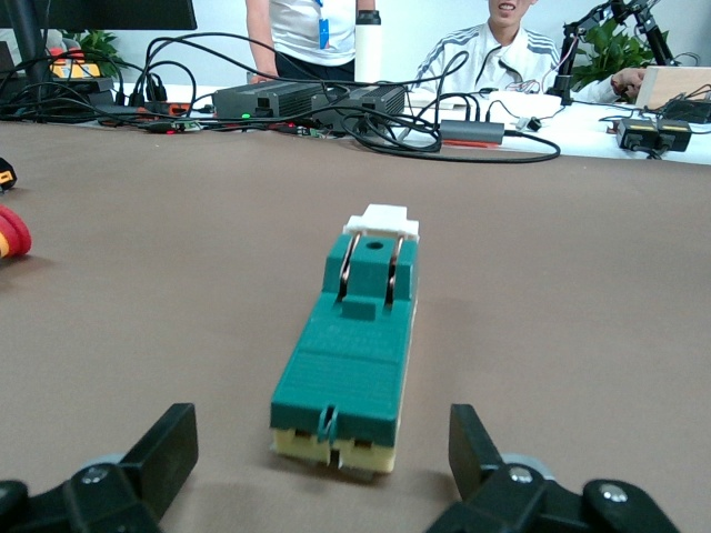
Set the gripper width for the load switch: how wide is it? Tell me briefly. That'd be about 4.4 cm.
